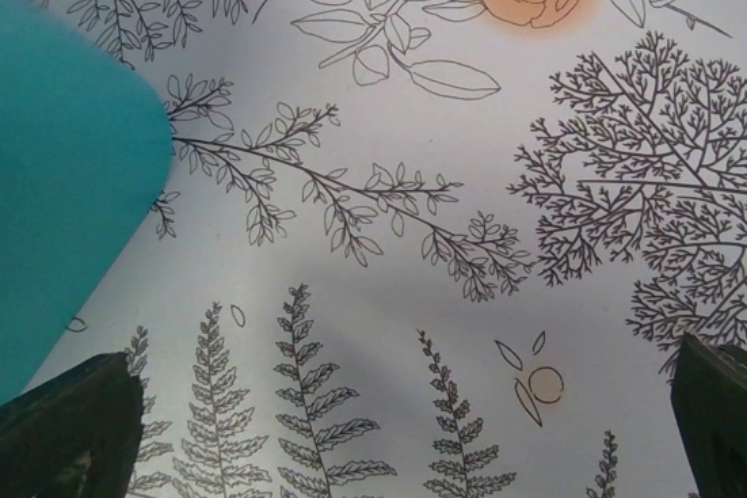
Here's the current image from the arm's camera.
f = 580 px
Operator: to get to the floral printed table cover seen at [643, 186], which way does the gripper go and how far on each axis
Report lengths in millimeters.
Robot: Travel 47 mm to the right, 17 mm up and 40 mm forward.
